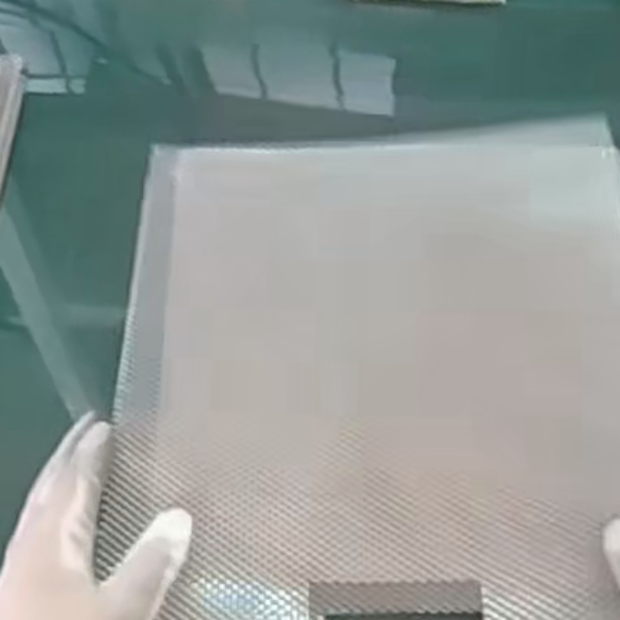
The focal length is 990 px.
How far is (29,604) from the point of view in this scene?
0.397 m

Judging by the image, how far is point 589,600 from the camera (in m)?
0.430

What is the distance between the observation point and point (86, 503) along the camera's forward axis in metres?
0.426

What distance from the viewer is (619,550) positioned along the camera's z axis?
0.415m

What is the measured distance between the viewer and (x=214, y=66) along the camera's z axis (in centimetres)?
125.2

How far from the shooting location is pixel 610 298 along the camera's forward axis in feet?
1.782

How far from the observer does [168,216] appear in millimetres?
589

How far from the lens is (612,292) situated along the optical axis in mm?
543

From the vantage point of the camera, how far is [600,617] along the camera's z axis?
16.73 inches
